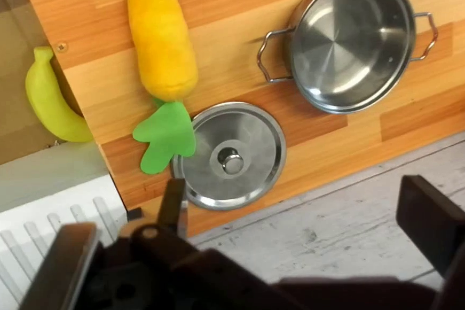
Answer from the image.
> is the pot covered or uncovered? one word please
uncovered
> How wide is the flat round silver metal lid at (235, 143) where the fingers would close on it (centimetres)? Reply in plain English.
Close to 7.5 cm.
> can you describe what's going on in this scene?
a dark gripper is reaching in from the bottom over a wooden surface with a silver pot, a round metal lid and a yellow corn-like toy with green leaves. a banana lies off to the left, near a white slotted thing in the lower left corner. pale grey wood-look planks show on the right.
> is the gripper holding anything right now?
no, it's not holding anything
